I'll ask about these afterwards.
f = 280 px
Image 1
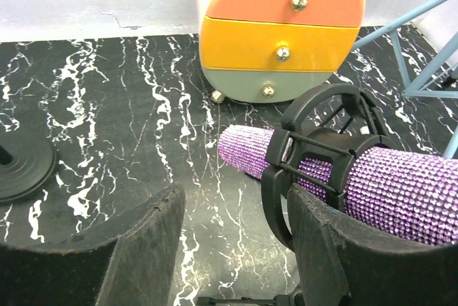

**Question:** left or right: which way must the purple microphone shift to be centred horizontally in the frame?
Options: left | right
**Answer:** left

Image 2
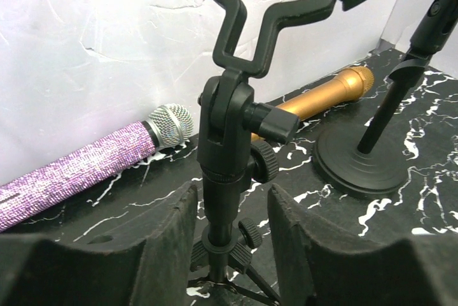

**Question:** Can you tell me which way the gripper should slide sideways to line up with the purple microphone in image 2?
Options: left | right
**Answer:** left

